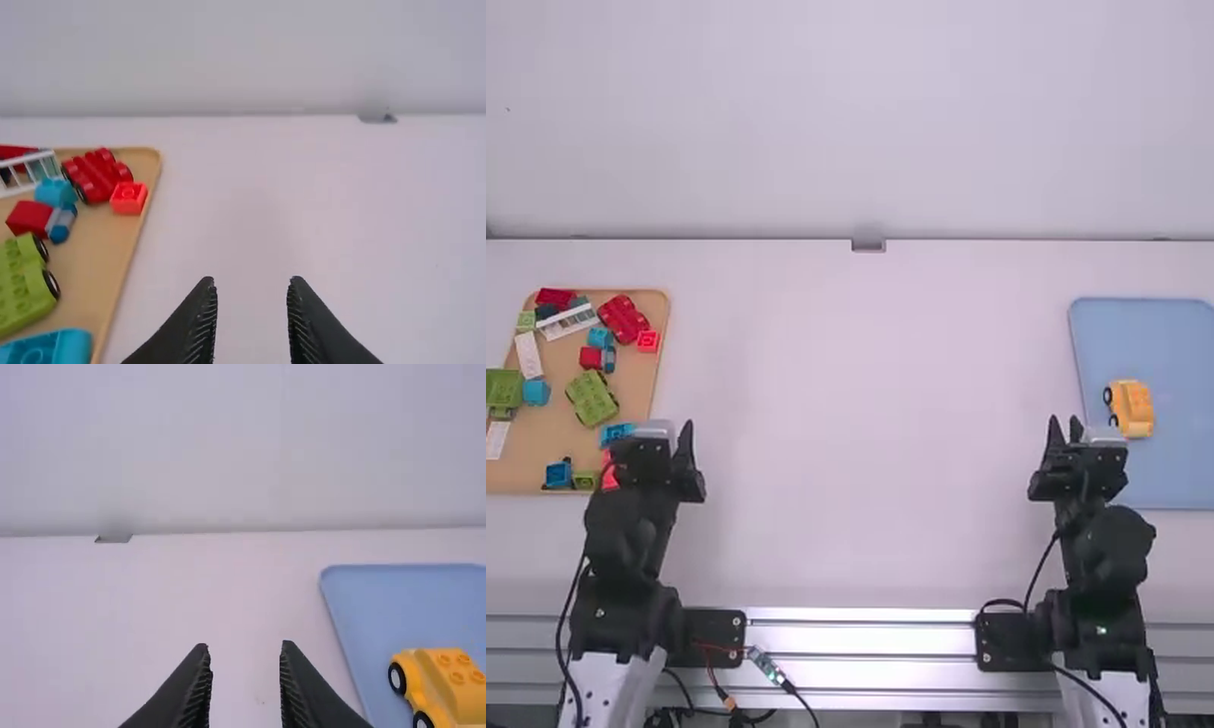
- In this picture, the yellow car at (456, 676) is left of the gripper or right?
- Right, that's it.
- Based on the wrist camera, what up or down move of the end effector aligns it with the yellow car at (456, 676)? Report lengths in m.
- Moving 0.126 m down aligns it.
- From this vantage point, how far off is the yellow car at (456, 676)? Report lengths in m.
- Close to 0.240 m.
